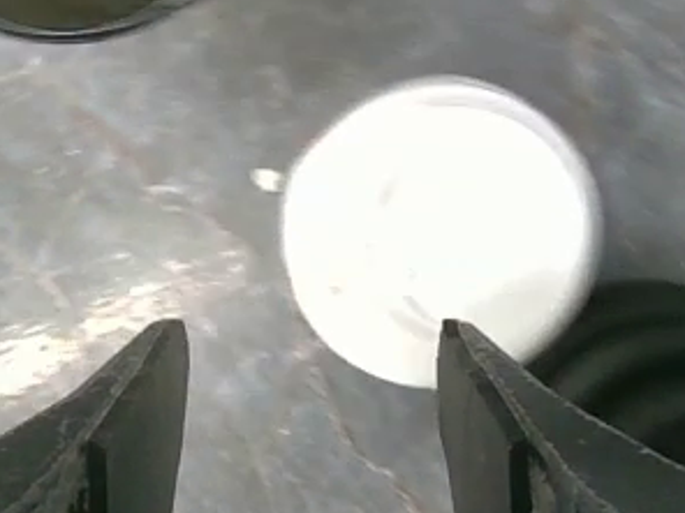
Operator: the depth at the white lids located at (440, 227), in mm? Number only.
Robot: 254
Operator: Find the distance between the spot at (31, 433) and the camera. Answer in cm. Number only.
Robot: 10.0
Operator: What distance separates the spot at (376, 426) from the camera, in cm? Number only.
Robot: 29.6
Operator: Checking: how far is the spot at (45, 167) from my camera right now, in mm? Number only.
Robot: 276
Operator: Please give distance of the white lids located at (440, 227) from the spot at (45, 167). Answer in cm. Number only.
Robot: 12.3
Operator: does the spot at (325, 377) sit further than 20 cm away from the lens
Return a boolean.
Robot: True
